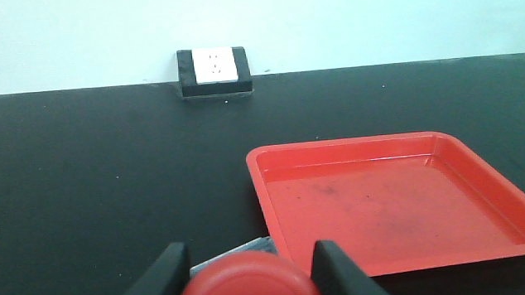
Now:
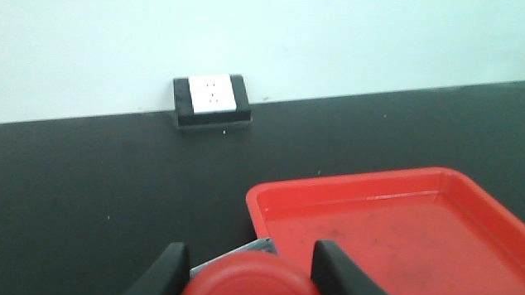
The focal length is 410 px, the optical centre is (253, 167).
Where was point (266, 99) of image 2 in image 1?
[267, 71]
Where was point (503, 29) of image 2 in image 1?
[502, 0]
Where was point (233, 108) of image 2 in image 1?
[235, 78]
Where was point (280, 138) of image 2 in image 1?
[280, 107]
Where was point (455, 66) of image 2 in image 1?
[454, 38]
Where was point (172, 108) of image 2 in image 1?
[176, 79]
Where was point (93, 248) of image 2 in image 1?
[104, 204]
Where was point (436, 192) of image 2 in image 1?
[428, 154]
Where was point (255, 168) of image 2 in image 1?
[256, 134]
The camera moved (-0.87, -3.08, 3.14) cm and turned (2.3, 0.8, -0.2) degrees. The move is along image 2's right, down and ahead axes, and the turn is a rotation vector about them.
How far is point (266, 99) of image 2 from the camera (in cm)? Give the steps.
Match in image 1: (267, 71)
Lens distortion: small
With the camera's turn undone = (267, 71) rotated by (-2.3, -0.8, 0.2) degrees = (261, 88)
Shift in y = 88 - 99 = -11 px
Pixels from centre = 88 - 167 = -79 px
Depth = (focal length × move down - pixels from centre × move ahead) / shift = (410 × (-3.08) - (-79) × 3.14) / (-11) = (-1262.8 - (-248.06)) / (-11) = -1014.74 / (-11) = 92.2 cm
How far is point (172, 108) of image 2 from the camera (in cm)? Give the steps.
Match in image 1: (176, 79)
Lens distortion: small
With the camera's turn undone = (176, 79) rotated by (-2.3, -0.8, 0.2) degrees = (171, 96)
Shift in y = 96 - 108 = -12 px
Pixels from centre = 96 - 167 = -71 px
Depth = (focal length × move down - pixels from centre × move ahead) / shift = (410 × (-3.08) - (-71) × 3.14) / (-12) = (-1262.8 - (-222.94)) / (-12) = -1039.86 / (-12) = 86.7 cm
